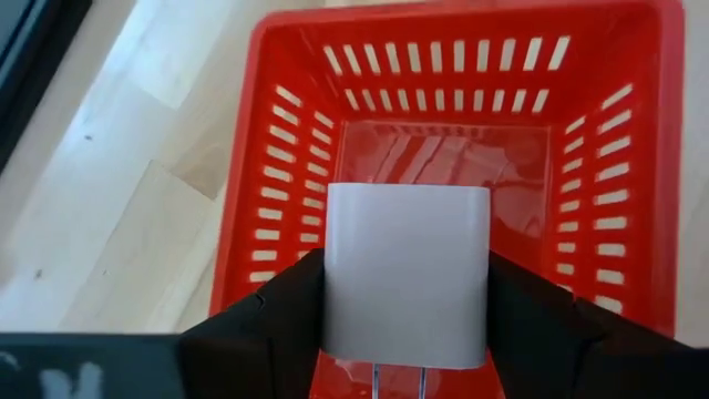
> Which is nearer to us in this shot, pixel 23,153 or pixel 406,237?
Pixel 406,237.
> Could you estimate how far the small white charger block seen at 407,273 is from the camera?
8.3 cm.
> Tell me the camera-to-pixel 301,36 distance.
10.8 cm.
